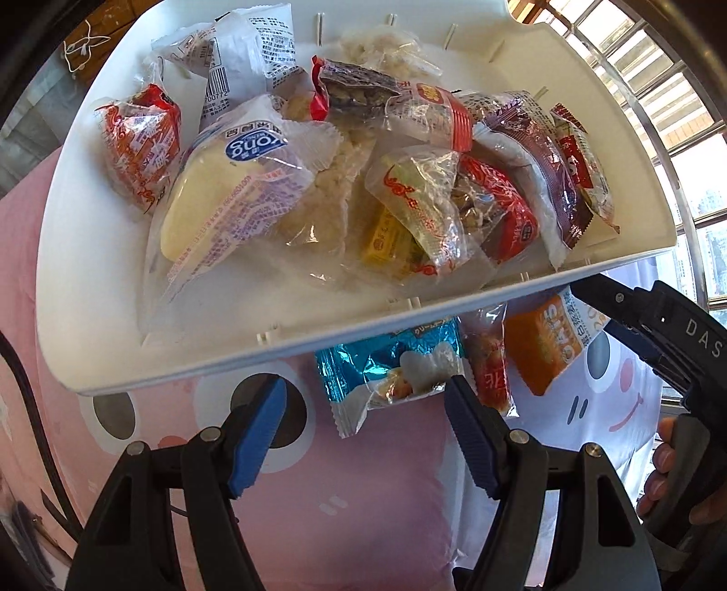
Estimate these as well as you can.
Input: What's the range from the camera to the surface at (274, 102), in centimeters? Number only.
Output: 9.0
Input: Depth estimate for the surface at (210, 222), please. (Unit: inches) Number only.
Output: 3.1
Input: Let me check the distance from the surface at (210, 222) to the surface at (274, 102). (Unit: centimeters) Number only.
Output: 6.1
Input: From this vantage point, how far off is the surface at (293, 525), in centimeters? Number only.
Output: 12.6
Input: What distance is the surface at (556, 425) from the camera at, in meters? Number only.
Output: 0.154
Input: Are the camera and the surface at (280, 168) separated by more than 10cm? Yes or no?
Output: No.
